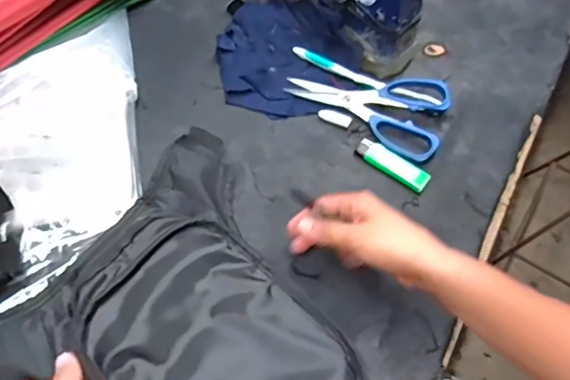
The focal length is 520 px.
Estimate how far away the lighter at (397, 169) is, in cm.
53.8
